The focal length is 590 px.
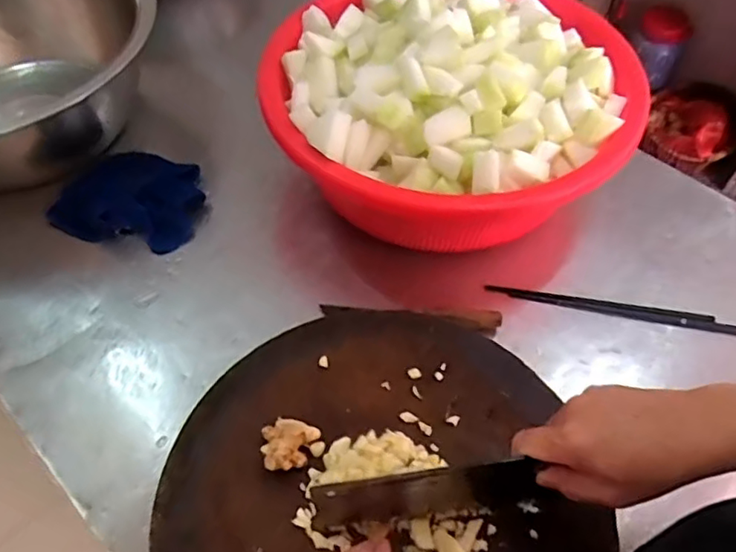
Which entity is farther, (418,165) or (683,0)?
(683,0)

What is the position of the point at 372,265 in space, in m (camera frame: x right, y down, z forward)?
(0.005, -0.012, 0.704)

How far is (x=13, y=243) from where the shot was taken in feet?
2.560

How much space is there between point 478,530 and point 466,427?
89 millimetres

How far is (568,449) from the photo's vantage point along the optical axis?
1.275ft

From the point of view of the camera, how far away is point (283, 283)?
27.54 inches

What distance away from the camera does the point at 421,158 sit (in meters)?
0.612

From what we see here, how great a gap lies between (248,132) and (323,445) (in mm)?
602

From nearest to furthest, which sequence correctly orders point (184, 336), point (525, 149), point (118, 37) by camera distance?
point (525, 149), point (184, 336), point (118, 37)

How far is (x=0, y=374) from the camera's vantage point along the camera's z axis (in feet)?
2.054

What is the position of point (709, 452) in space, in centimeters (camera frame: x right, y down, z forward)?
(21.1, 10.9, 36.2)

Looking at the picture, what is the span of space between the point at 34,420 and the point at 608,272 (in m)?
0.665

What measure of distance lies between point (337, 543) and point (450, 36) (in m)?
0.515

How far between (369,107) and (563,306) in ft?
1.037

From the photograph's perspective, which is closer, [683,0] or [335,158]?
[335,158]

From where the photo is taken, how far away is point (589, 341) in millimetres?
660

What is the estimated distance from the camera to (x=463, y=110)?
2.003ft

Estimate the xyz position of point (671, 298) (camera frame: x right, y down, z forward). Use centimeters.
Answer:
(35.8, 2.7, 69.1)

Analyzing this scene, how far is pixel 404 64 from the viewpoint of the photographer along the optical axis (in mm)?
623

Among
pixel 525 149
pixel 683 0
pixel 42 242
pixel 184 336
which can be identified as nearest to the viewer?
pixel 525 149

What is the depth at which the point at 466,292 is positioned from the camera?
0.695 m

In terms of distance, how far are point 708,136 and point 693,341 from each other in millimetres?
1547

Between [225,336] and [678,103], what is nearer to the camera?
[225,336]
